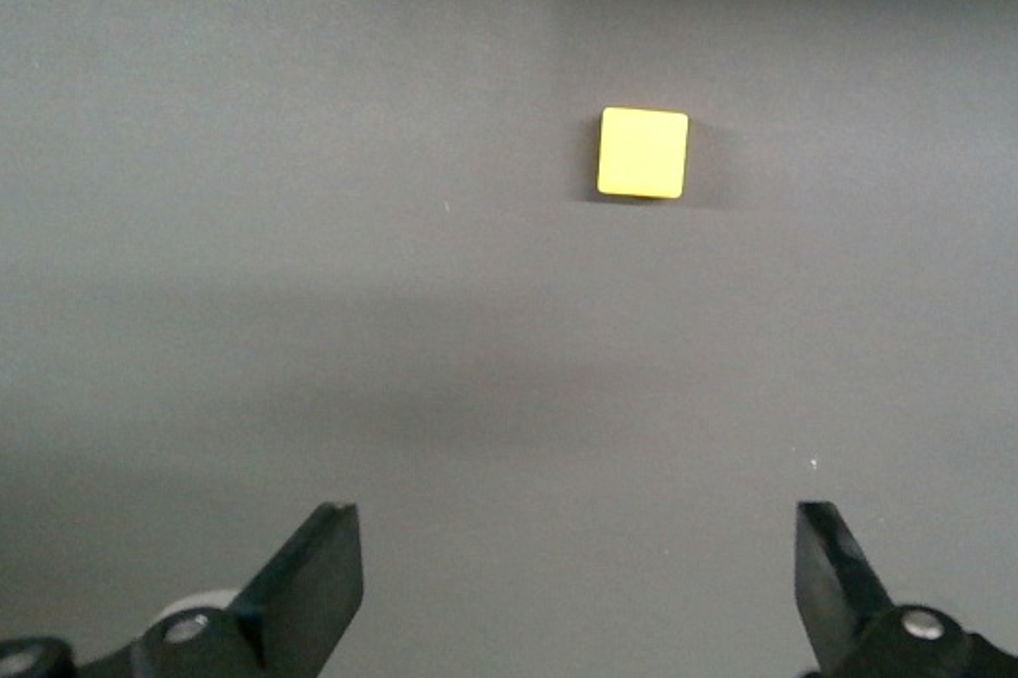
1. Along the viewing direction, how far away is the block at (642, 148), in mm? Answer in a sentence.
Measured from the camera, the block at (642, 148) is 442 mm away.
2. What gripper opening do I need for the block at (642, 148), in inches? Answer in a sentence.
The true width of the block at (642, 148) is 2.0 in.
